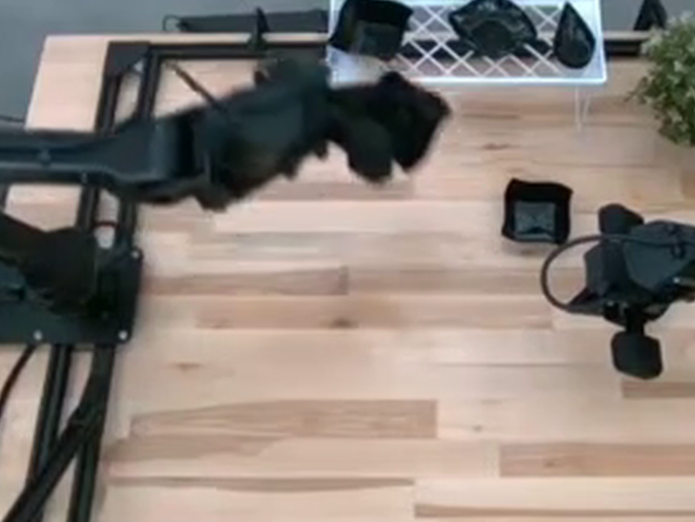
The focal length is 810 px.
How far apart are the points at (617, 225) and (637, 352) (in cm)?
14.2
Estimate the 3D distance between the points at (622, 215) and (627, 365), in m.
0.17
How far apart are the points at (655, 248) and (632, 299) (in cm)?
7.0
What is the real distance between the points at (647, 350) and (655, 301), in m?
0.05
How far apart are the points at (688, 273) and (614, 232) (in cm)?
15.4
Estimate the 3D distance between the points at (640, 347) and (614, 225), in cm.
13.7
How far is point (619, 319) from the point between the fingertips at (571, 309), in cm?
8.2
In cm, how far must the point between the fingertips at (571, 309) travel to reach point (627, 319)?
9.6
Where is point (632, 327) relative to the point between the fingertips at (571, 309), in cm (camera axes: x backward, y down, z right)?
8.3, 0.4, 5.1
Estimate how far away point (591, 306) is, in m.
0.90
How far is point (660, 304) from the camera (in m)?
0.84
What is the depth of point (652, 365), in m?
0.83
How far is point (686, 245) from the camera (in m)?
0.73
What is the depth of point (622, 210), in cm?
89.9
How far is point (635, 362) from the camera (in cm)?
81.3
